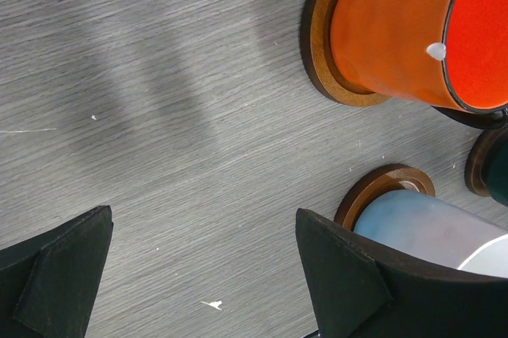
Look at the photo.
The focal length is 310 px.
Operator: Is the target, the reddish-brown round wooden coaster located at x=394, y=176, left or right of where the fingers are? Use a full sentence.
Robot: The reddish-brown round wooden coaster located at x=394, y=176 is positioned to the gripper's right.
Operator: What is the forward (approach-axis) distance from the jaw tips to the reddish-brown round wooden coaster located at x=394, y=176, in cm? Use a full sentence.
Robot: The forward distance from the fingertips along the approach axis to the reddish-brown round wooden coaster located at x=394, y=176 is 9.2 centimeters.
